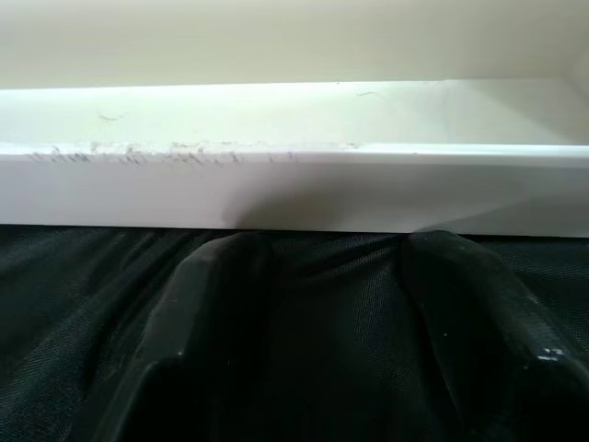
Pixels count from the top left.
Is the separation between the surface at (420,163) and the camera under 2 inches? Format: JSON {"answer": false}
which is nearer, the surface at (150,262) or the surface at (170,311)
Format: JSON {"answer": "surface at (170,311)"}
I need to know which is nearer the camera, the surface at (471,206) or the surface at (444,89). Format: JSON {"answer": "surface at (471,206)"}
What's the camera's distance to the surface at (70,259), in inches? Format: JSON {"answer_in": 4.3}
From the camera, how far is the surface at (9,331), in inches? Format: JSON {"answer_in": 3.8}
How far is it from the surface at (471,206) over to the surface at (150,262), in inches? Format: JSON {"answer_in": 3.3}
